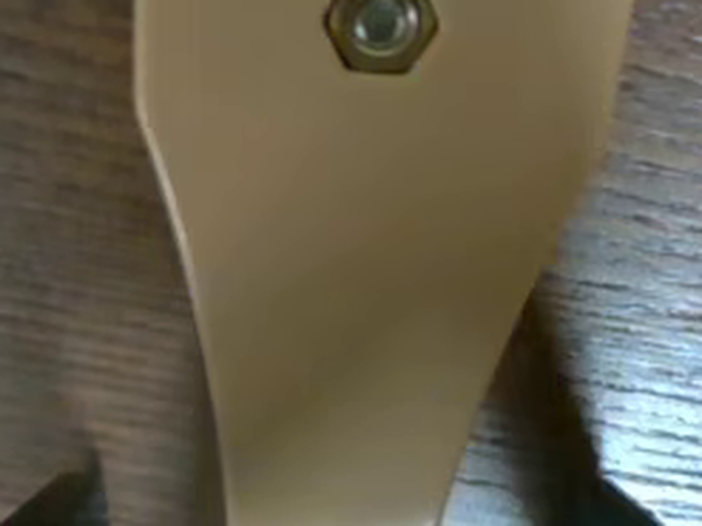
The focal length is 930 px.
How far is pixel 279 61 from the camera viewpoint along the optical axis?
59 millimetres

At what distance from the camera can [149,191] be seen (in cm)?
8.7

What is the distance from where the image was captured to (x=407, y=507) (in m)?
0.08

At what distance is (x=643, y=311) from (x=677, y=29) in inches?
1.07

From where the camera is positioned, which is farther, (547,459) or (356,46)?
(547,459)

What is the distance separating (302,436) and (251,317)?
1.2 cm

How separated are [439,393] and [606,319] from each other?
2.6 cm

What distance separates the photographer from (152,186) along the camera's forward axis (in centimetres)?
8.6

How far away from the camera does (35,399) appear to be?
9.6cm

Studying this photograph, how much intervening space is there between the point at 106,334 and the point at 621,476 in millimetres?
55

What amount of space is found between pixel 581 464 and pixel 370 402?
0.04 m

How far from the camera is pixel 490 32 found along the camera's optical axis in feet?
0.19

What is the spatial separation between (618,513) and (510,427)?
15mm

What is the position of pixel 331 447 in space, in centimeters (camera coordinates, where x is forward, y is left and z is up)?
(7.6, 0.2, -1.5)

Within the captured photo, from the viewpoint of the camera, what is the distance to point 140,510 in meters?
0.10

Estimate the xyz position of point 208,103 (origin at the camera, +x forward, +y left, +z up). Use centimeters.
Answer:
(6.1, 1.0, 1.1)

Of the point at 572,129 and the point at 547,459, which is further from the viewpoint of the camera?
the point at 547,459

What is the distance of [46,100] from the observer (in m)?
0.08

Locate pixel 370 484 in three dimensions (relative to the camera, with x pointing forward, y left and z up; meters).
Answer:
(0.078, -0.002, -0.018)

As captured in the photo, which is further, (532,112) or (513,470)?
(513,470)

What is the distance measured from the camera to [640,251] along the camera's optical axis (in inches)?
3.49
